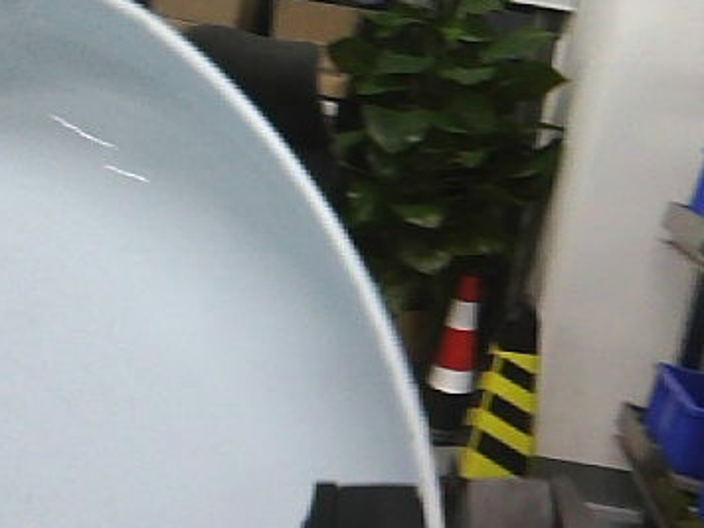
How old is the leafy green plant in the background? The photo can't show how old the plant is.
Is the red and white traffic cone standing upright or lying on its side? The traffic cone is standing upright.
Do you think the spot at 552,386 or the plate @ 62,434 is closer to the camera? the plate @ 62,434
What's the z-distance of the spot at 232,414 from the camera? 15cm
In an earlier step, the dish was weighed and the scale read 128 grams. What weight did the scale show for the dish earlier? The scale showed 128 grams.
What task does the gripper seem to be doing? Handling a plate or similar dish
